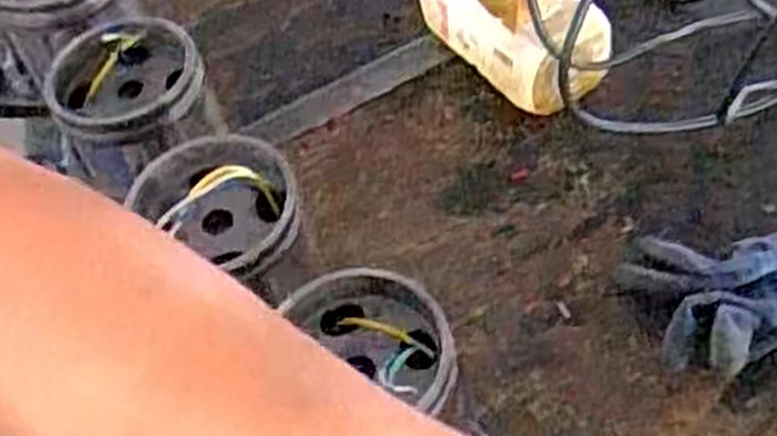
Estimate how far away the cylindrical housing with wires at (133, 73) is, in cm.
60.9
